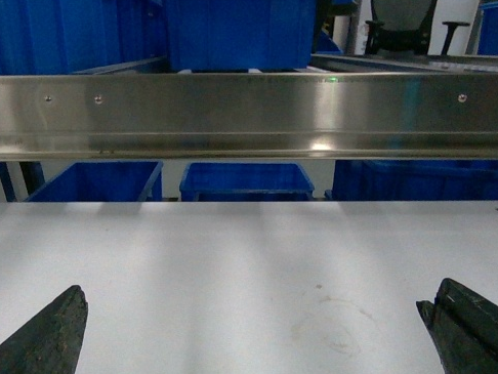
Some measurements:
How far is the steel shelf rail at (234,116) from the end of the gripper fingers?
roughly 15.8 in
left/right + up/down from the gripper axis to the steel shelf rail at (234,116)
right 0.2 in; down 3.3 in
